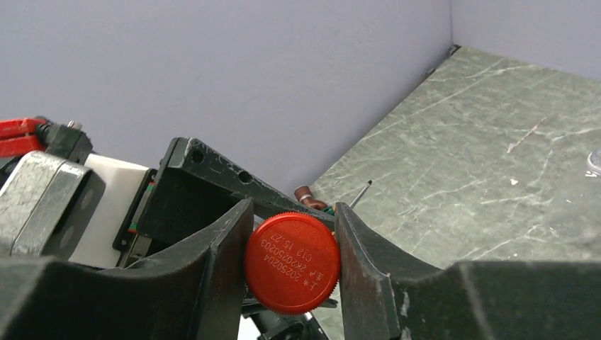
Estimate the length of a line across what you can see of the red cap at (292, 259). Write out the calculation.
Physical size ≈ 3.7 cm
Opposite edges: (292, 212), (292, 314)
Size in pixels = 314 - 212 = 102 px
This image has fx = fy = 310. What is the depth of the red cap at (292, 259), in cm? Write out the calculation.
Depth = focal length * physical size / size in pixels = 310 * 3.7 / 102 = 11.2 cm
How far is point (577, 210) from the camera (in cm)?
48.3
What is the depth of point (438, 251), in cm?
54.2
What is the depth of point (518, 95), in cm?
64.3
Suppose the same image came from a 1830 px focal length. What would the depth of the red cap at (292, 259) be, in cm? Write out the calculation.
Depth = focal length * physical size / size in pixels = 1830 * 3.7 / 102 = 66.4 cm
